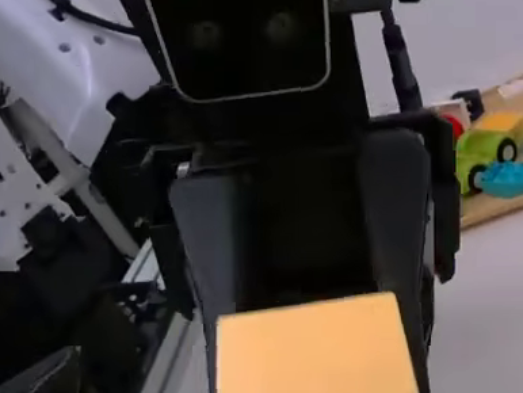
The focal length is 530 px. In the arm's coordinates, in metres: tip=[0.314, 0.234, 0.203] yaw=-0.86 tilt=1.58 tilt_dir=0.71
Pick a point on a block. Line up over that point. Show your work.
Block: at (317, 389)
Going straight down, the gripper lands at: (328, 373)
Offset right in the picture: about 0.001 m
Offset up in the picture: about -0.007 m
Picture right, in the arm's axes = (cos(yaw), sin(yaw)) = (cos(-0.86), sin(-0.86)) = (0.652, -0.758)
Picture up, in the arm's axes = (-sin(yaw), cos(yaw)) = (0.758, 0.652)
Move = offset right * picture right + offset up * picture up = 0.001 * (0.652, -0.758) + (-0.007) * (0.758, 0.652) = (-0.005, -0.005) m
New position = tip + move = (0.314, 0.234) + (-0.005, -0.005) = (0.309, 0.229) m
Length of the move = sqrt((-0.005)^2 + (-0.005)^2) = 0.007 m
Lined up to begin with (within 0.02 m)? 0.007 < 0.02, so yes
